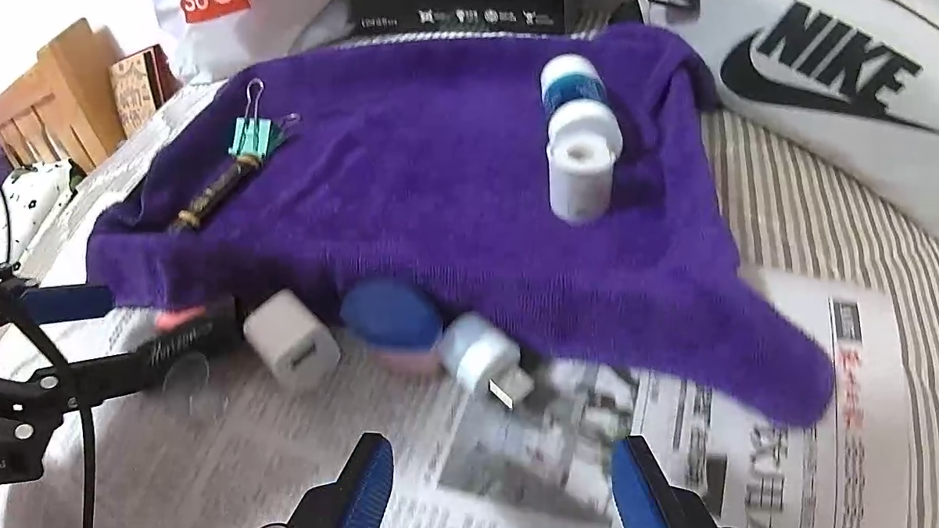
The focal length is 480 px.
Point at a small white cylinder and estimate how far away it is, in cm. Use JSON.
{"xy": [582, 162], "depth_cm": 19.8}
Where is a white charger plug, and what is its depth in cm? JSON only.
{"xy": [295, 345], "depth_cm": 16.7}
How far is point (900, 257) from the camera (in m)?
0.20
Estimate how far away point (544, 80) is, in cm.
25.1
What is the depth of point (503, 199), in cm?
23.1
